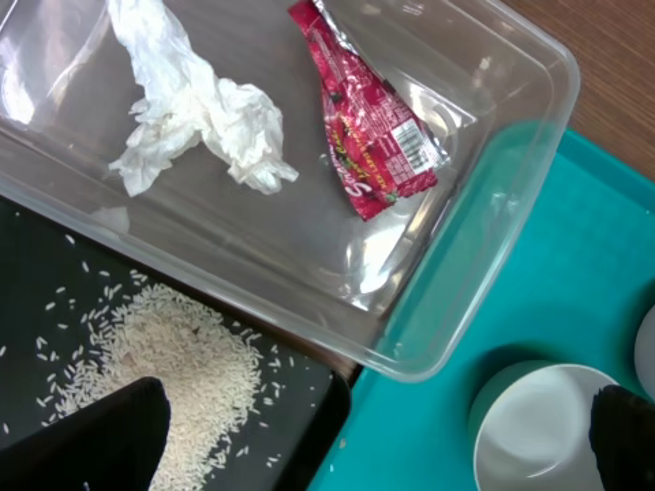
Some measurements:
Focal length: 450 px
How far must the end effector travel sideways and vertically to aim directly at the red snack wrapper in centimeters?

0.3 centimetres to the right / 0.2 centimetres up

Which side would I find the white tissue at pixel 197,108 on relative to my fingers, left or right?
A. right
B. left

B

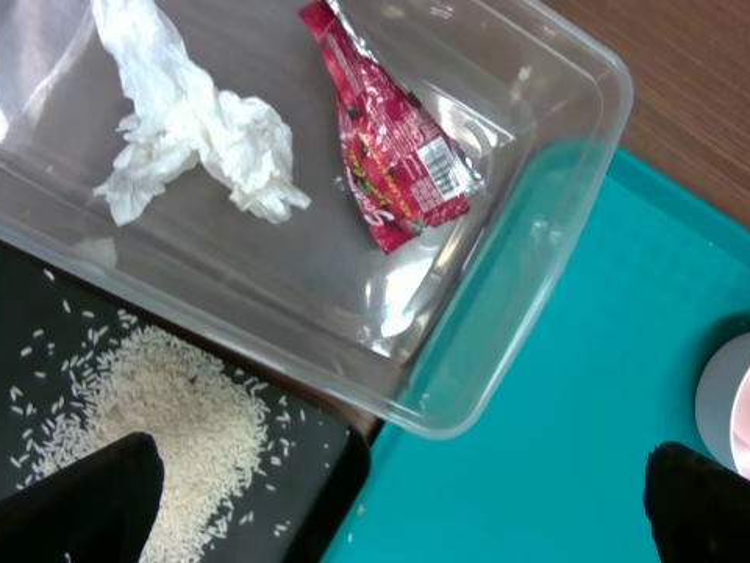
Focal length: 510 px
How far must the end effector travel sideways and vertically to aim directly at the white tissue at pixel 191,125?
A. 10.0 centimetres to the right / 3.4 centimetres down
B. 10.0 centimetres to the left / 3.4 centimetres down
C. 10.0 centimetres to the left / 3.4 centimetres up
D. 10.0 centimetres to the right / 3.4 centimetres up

C

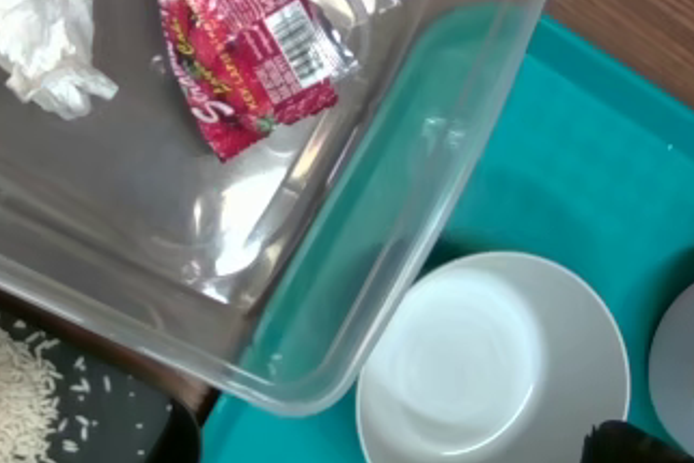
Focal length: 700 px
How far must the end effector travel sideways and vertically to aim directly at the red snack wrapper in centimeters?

0.3 centimetres to the right / 0.3 centimetres up

